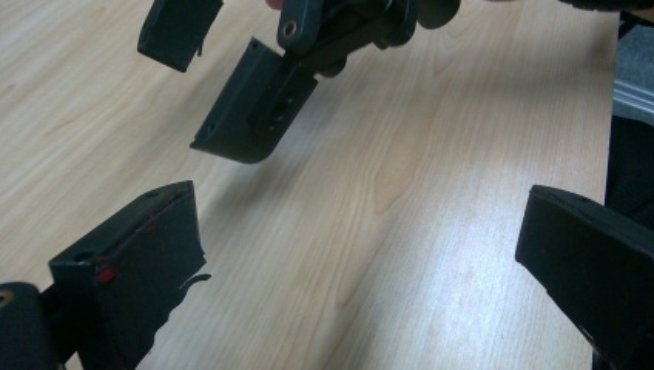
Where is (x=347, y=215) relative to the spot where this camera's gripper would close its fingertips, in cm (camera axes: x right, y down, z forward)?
(0.3, 1.0, 8.8)

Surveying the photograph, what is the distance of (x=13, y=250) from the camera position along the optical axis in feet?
0.620

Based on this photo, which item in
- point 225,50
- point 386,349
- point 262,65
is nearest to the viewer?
point 262,65

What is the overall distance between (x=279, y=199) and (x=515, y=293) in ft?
0.471

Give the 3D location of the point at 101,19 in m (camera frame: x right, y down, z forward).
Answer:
(-0.193, -0.142, 0.284)

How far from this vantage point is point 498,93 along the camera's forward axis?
25.1cm

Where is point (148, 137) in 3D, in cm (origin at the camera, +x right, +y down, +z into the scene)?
(-12.1, -3.2, 22.6)

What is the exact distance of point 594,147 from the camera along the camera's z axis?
0.229 m

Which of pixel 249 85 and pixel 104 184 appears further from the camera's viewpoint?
pixel 104 184

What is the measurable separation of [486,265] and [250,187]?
14.7 centimetres

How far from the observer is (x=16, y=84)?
24.9 centimetres

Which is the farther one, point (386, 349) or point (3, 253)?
point (3, 253)

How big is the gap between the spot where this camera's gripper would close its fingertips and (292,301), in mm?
89

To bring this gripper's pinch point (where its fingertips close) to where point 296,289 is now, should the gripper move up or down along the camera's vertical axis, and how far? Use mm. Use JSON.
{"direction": "down", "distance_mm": 49}

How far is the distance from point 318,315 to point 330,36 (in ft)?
0.451

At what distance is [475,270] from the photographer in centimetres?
18.8

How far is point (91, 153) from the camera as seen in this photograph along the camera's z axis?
22.0 cm

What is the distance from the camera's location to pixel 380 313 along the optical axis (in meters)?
0.176

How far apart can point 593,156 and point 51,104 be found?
38.2cm

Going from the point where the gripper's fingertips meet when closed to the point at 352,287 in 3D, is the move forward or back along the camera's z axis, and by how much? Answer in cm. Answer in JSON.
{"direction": "forward", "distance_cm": 6.8}

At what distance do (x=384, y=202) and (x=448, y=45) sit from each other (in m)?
0.156

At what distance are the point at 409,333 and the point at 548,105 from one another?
19.7cm

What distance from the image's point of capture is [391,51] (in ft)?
0.883

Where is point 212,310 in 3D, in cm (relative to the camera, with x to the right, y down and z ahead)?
(-6.0, 6.6, 17.5)

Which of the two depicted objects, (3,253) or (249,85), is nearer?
(249,85)

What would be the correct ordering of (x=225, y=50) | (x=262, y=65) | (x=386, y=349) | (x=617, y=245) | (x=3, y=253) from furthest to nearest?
(x=225, y=50) > (x=3, y=253) > (x=386, y=349) > (x=262, y=65) > (x=617, y=245)

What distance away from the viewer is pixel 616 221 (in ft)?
0.226
